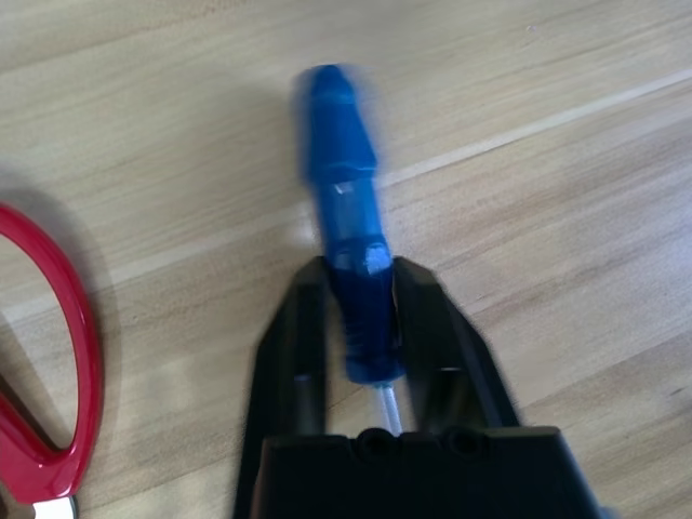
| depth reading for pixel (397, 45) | 15.2 cm |
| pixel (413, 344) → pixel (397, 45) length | 11.1 cm |
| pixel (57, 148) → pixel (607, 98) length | 19.8 cm |
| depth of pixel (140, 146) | 14.0 cm |
